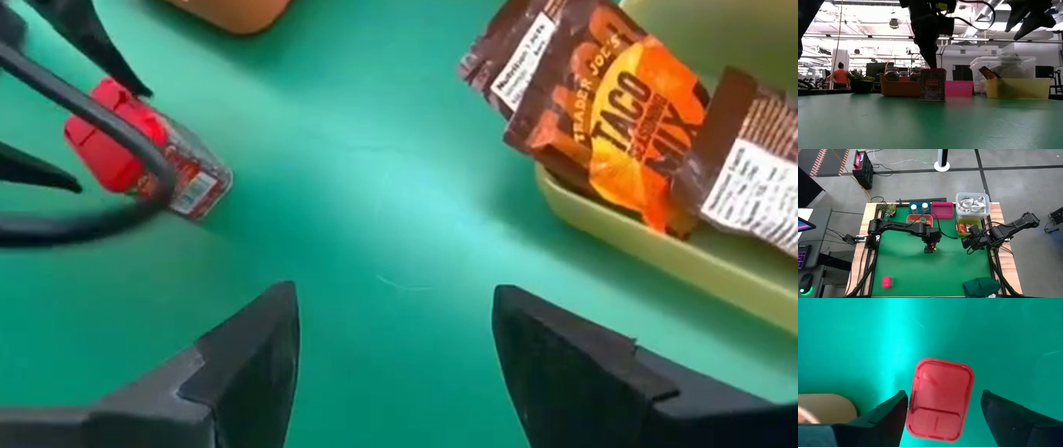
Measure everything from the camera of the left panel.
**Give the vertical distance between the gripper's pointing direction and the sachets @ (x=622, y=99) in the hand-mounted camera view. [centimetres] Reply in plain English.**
Viewed through the wrist-mounted camera, the sachets @ (x=622, y=99) are displaced vertically from the gripper's boresight by 2.9 cm up.

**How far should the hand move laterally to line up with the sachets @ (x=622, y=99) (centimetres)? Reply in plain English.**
Seen from the wrist camera, the sachets @ (x=622, y=99) are offset from the fingertips by 11.0 cm right.

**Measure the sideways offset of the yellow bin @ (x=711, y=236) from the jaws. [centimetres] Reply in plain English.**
Compared with the fingertips, the yellow bin @ (x=711, y=236) sits off to the side by 16.6 cm right.

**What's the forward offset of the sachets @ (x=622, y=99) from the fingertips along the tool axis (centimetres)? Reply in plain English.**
Along where the gripper points, the separation between its tips and the sachets @ (x=622, y=99) is 13.1 cm.

